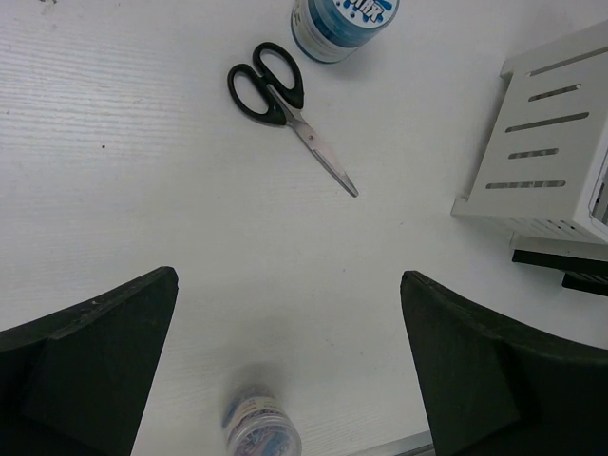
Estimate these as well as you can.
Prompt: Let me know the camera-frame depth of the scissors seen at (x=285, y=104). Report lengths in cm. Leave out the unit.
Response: 32.2

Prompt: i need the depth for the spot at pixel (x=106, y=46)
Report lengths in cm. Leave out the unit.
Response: 27.5

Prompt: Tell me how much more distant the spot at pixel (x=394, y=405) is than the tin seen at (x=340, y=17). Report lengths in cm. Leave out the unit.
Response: 12.6

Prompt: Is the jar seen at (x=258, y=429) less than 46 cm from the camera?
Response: yes

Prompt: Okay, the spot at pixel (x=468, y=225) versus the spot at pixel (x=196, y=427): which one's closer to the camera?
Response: spot at pixel (x=196, y=427)

